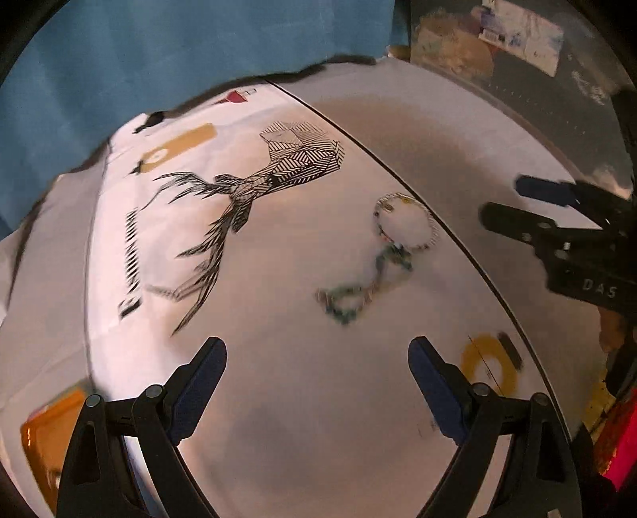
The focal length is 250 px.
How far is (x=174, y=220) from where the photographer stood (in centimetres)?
19.2

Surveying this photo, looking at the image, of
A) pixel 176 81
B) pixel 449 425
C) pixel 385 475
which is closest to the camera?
pixel 449 425

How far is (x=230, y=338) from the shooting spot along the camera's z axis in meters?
0.14

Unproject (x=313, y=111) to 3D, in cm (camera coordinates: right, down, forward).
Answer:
(-0.5, -20.4, 26.8)

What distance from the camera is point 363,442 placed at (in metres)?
0.11

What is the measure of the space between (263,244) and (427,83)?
0.45 meters

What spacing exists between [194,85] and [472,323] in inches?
18.07

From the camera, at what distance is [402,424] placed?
11.5 centimetres

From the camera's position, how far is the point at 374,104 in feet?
0.91

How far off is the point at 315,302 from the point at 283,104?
28.9 centimetres

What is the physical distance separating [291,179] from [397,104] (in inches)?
8.75

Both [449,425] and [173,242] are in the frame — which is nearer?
[449,425]

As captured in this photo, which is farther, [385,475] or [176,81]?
[176,81]

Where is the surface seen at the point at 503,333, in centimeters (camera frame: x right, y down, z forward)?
(13.3, 4.5, 13.4)

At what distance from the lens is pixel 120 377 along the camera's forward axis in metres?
0.13

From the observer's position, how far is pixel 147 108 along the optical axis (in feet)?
0.92

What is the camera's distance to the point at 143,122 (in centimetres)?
31.3

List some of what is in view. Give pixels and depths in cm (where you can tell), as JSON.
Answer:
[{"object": "cloth", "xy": [279, 303], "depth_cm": 15.3}, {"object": "beaded bracelets", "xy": [382, 255]}, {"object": "deer", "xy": [255, 191], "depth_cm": 20.0}]
